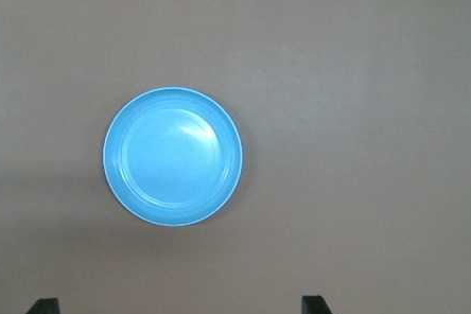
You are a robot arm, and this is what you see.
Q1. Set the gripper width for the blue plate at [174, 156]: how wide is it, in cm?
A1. Around 19.9 cm

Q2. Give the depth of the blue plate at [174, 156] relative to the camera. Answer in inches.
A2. Around 23.6 in

